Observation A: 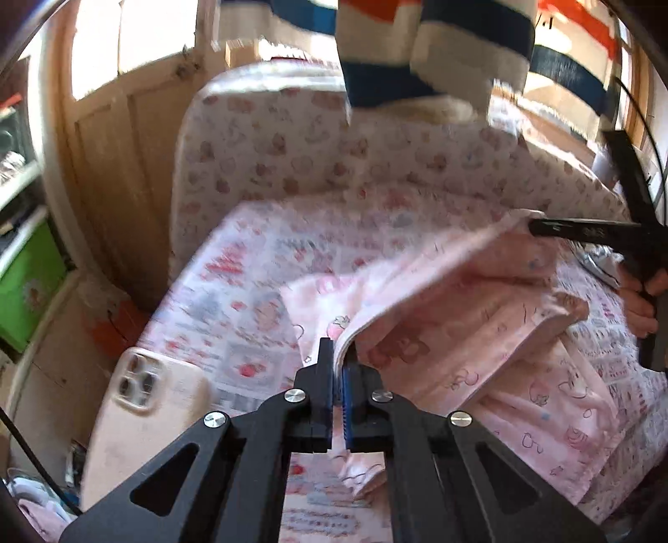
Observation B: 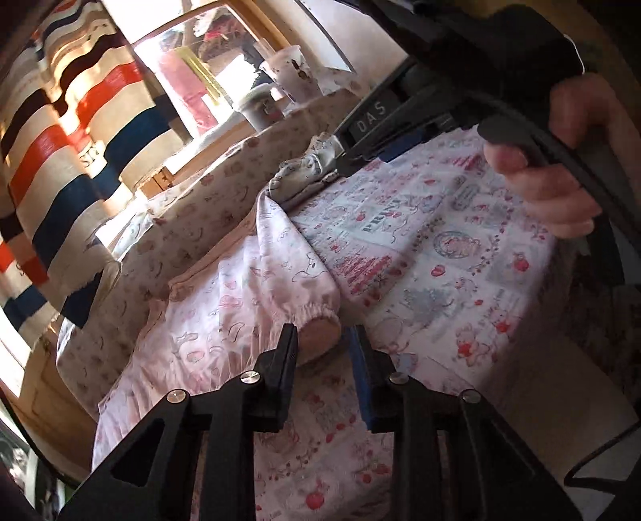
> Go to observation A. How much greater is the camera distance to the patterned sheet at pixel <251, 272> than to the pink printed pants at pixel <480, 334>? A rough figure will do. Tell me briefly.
7 centimetres behind.
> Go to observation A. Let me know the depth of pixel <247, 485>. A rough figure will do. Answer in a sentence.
It's 4 centimetres away.
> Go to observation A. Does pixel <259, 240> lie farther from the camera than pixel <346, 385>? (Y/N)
Y
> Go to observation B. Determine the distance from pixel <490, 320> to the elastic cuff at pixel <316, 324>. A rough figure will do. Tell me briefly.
Close to 10 centimetres.
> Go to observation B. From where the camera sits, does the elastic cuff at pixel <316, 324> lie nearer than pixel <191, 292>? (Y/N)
Y
